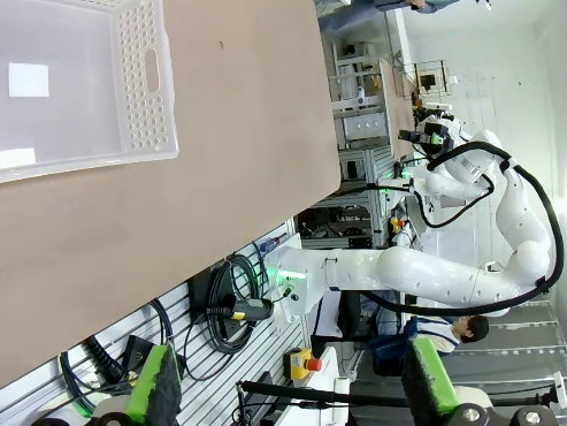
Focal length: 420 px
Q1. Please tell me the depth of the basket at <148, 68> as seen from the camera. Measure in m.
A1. The depth is 0.509 meters.

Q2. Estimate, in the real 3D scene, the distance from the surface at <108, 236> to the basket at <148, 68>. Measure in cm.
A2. Straight line: 22.5 centimeters.

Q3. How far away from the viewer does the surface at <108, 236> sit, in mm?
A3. About 492 millimeters from the camera.

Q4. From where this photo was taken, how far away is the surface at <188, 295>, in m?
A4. Close to 0.839 meters.

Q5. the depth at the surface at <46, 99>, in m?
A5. I'd say 0.394 meters.

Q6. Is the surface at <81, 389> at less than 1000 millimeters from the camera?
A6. Yep.

